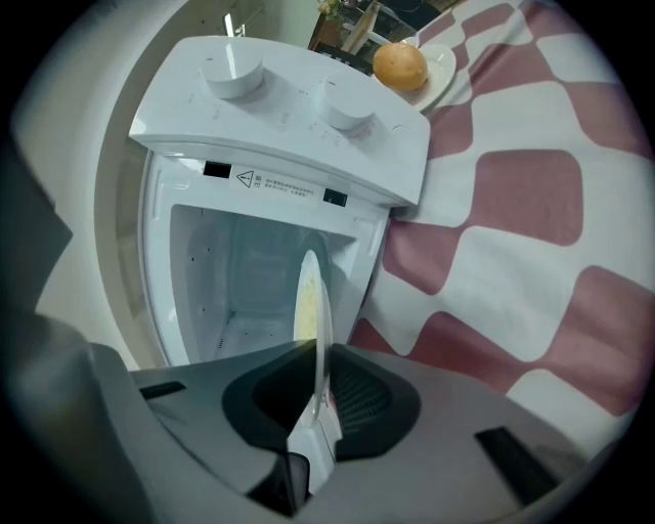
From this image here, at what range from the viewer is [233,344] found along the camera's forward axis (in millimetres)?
296

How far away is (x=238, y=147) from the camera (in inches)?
3.11

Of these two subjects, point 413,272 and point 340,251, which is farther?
point 340,251

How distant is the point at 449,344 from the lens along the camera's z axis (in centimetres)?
9.7

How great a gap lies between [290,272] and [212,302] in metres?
0.201

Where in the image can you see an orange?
(398,66)

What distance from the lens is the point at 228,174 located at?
101mm

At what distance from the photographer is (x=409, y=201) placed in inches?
4.94

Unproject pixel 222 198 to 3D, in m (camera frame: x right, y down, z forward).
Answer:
(-0.083, -0.051, 0.105)

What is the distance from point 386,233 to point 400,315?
0.324ft

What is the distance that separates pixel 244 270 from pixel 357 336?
0.311 m

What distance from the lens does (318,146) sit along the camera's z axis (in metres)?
0.088

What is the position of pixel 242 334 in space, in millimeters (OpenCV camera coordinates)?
(-211, 179, 337)

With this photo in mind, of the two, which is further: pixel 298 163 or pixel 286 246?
pixel 286 246

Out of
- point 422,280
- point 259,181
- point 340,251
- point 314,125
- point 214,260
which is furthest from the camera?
point 214,260

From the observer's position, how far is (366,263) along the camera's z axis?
6.75 inches

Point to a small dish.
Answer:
[439, 63]

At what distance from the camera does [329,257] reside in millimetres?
217

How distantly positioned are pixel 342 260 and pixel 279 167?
12.1 cm
